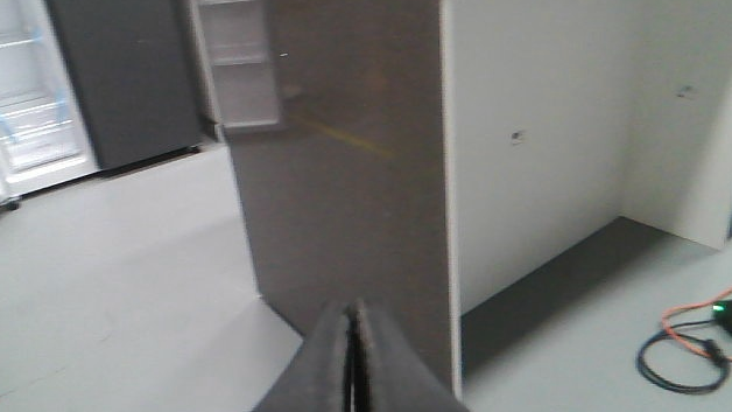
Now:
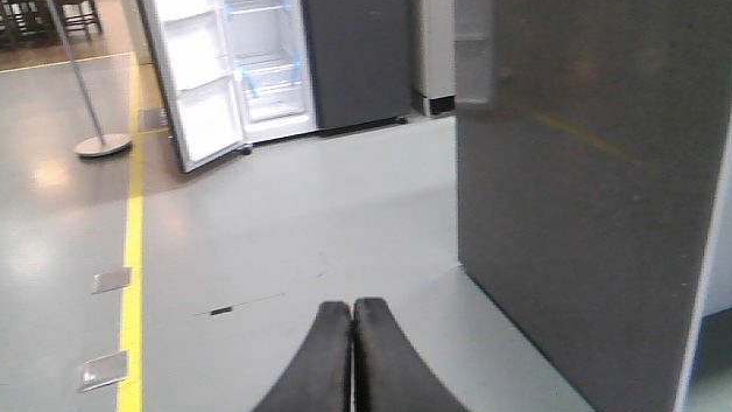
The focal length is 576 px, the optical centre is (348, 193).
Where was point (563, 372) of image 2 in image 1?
hidden
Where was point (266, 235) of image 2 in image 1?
[40, 302]
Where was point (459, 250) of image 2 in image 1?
[257, 280]
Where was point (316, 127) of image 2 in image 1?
[96, 168]
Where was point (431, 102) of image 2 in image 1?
[222, 126]
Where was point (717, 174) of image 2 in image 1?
[445, 185]
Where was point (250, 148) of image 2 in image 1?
[17, 202]
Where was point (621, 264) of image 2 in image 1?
[390, 276]
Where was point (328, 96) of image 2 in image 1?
[104, 133]
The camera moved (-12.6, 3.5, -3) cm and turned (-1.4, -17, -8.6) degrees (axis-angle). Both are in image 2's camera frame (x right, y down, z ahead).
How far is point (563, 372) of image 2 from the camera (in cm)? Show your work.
Same point in image 1: hidden, so can't triangulate
Depth ~ 131.0 cm
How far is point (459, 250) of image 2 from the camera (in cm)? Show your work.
Same point in image 1: (257, 280)
Lens distortion: small
With the camera's turn undone = (257, 280) rotated by (1.4, 17, 8.6) degrees = (418, 264)
Shift in x = 418 - 459 = -41 px
Pixels from centre = 418 - 348 = 70 px
Depth = (focal length * move right - pixels from centre * move ahead) / shift = (576 * (-12.6) - 70 * (-3)) / (-41) = (-7257.6 - (-210)) / (-41) = -7047.6 / (-41) = 171.9 cm
